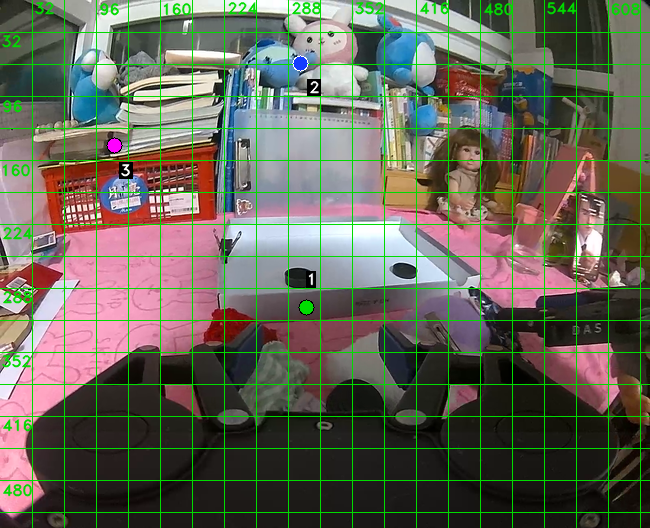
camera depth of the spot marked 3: 433 millimeters.
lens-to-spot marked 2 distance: 568 millimeters.
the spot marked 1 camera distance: 288 millimeters.
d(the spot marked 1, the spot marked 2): 549 millimeters.
